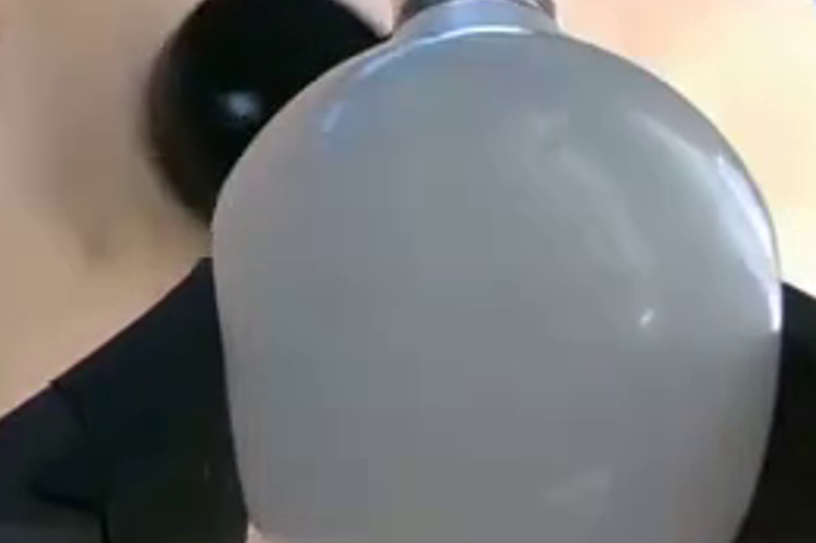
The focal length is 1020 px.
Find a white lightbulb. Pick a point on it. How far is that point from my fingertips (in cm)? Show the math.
Where the fingertips would meet: pixel (484, 302), depth ≈ 10.9 cm
White lightbulb: pixel (497, 337), depth ≈ 7.9 cm
Forward = object depth − fingertip depth = 7.9 − 10.9 = -3.0 cm
Right of the fingertips ≈ -0.2 cm
Down from the fingertips ≈ -0.2 cm
Total distance = √(forward² + right² + down²) = √((-3.0)² + (-0.2)² + (-0.2)²) = 3.0 cm
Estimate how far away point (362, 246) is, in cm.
8.1
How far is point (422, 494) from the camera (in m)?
0.081
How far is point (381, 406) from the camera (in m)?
0.081
